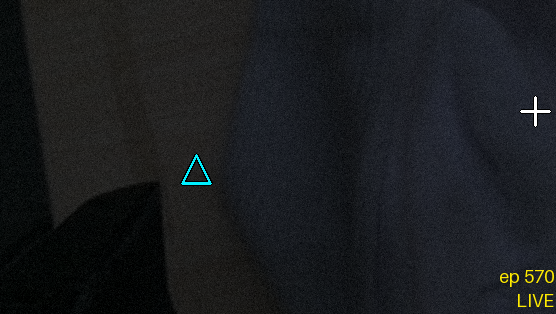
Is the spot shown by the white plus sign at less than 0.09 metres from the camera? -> No
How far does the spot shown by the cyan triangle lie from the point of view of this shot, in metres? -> 0.197 metres
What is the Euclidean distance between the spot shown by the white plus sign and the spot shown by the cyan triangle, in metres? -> 0.107 metres
